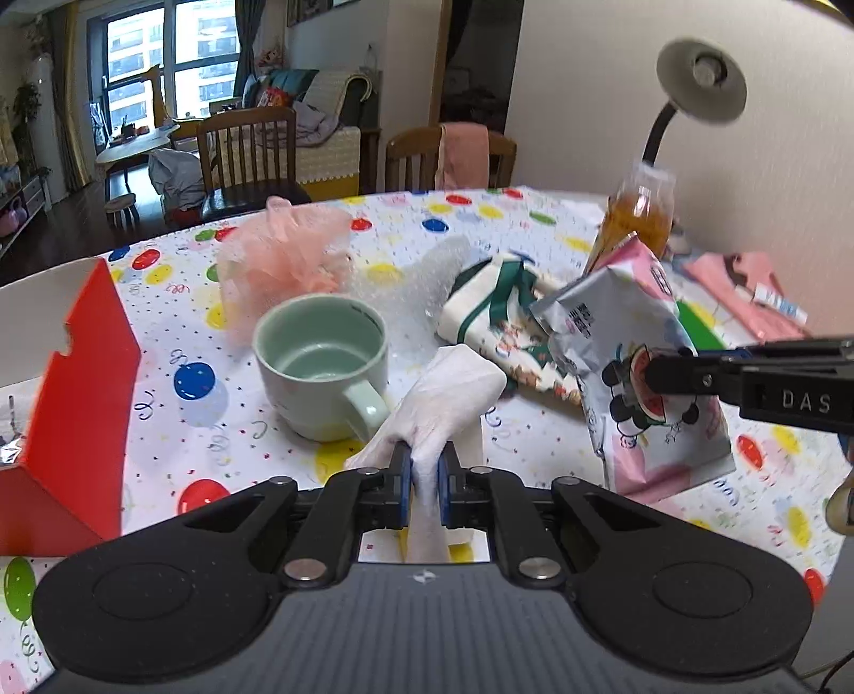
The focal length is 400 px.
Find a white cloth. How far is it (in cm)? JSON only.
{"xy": [458, 386], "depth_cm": 15.6}
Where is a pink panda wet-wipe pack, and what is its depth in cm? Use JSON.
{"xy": [615, 319], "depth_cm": 19.0}
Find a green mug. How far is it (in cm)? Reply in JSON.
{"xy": [321, 348], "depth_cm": 29.2}
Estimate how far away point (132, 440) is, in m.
0.25
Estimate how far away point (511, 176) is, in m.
1.16
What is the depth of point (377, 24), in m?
1.55
